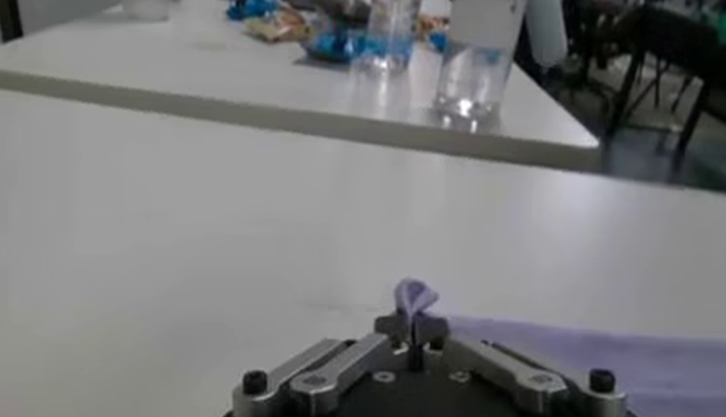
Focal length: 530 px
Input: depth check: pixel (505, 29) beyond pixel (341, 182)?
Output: yes
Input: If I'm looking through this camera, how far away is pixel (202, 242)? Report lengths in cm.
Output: 27.8 cm
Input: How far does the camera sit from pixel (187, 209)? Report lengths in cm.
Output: 30.4 cm
